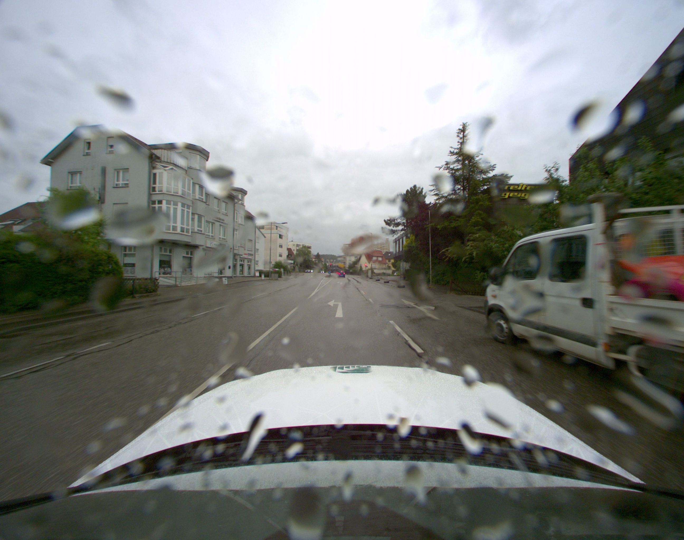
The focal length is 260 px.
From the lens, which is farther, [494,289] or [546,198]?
[546,198]

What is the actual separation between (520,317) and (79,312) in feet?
48.5

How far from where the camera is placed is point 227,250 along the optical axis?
29.7 m

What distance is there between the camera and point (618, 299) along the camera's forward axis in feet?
9.58

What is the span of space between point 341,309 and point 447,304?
4631 mm

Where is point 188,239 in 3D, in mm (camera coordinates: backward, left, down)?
(-21518, 13309, -2400)

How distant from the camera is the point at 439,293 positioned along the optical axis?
15613mm

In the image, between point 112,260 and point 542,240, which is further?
point 112,260

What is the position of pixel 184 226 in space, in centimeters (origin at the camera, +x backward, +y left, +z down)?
(-2112, 1342, -341)

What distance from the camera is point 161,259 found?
21.7 metres

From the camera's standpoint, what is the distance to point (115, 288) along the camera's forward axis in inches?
451

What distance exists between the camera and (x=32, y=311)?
8.64 metres

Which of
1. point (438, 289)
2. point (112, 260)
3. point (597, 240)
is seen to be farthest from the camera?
point (438, 289)

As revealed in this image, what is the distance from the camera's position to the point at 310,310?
9640mm

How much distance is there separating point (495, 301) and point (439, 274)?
1915cm

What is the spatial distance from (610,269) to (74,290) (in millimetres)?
15098

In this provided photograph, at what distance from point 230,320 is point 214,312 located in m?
2.14

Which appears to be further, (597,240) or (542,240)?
(542,240)

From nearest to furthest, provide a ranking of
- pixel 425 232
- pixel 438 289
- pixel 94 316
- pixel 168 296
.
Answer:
pixel 94 316 → pixel 168 296 → pixel 438 289 → pixel 425 232

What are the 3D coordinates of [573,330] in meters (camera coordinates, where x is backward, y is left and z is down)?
(-3.53, -3.13, 0.85)

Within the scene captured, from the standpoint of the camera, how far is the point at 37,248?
862cm

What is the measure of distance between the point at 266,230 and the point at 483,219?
68.8 m

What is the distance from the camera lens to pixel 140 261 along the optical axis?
2061 cm
